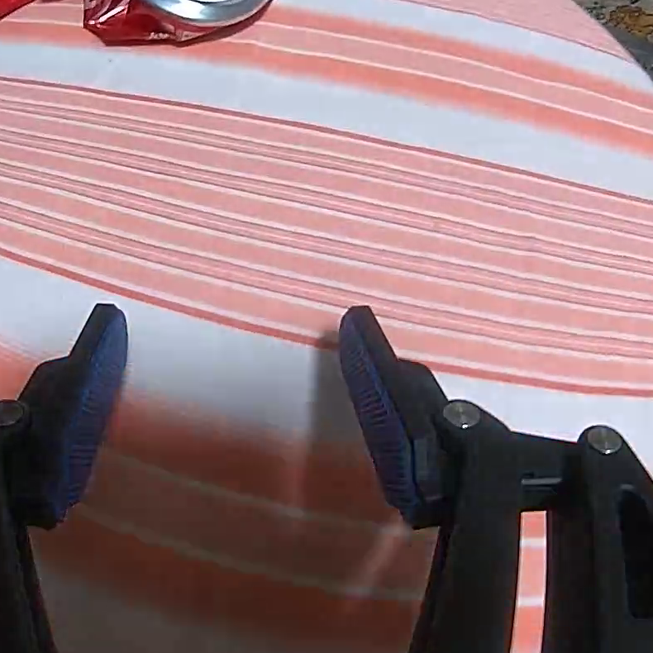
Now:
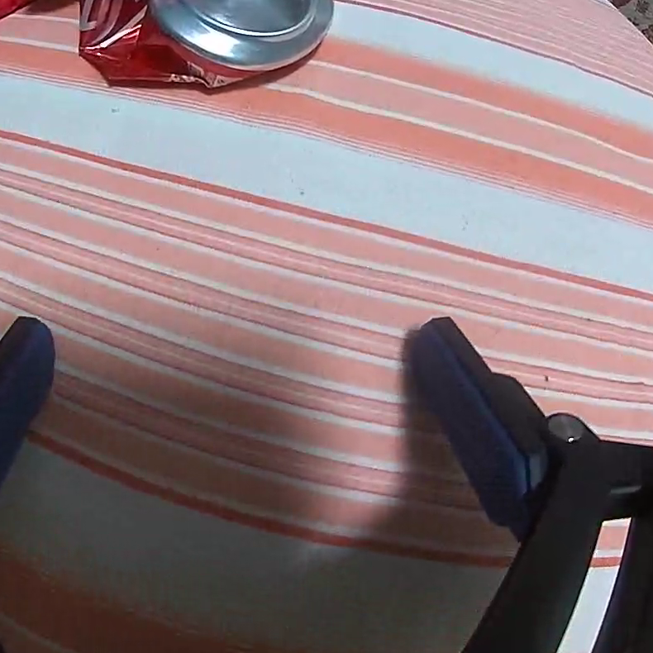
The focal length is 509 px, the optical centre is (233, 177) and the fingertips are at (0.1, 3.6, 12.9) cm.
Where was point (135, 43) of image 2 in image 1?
[125, 15]
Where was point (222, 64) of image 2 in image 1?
[187, 22]
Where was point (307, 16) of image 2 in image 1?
out of view
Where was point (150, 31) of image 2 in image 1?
[136, 5]
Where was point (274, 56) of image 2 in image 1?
[225, 16]
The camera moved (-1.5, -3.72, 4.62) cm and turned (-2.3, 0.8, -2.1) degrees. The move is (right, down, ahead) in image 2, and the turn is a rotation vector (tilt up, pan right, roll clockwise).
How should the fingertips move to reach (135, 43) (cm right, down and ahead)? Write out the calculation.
Match in image 1: (125, 15)
Lens distortion: too large to triangulate
Depth ≈ 16.5 cm
Right of the camera ≈ -3.3 cm
Down from the camera ≈ -4.5 cm
From the fingertips = (right, down, depth) - fingertips = (-3.3, -4.5, 16.5) - (0.1, 3.6, 12.9) = (-3.4, -8.1, 3.6) cm
If I closed now, would that point be between the fingertips? no
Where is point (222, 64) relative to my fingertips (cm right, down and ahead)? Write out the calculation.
Match in image 1: (187, 22)
Lens distortion: small
Without the rotation = (187, 22) rotated by (2.3, -0.8, 2.1) degrees = (185, -3)
Disparity in y = -3 - 64 = -67 px
Pixels from centre = -3 - 177 = -180 px
Depth = (focal length * move down - pixels from centre * move ahead) / disparity = (509 * (-3.72) - (-180) * 4.62) / (-67) = (-1893.48 - (-831.6)) / (-67) = -1061.88 / (-67) = 15.8 cm
Right of the camera = (x - centre x) * depth / focal length = (222 - 233) * 15.8 / 509 = -0.3 cm
Down from the camera = (y - centre y) * depth / focal length = (64 - 177) * 15.8 / 509 = -3.5 cm
From the fingertips = (right, down, depth) - fingertips = (-0.3, -3.5, 15.8) - (0.1, 3.6, 12.9) = (-0.4, -7.1, 2.9) cm
If I closed now, would that point be between the fingertips? no
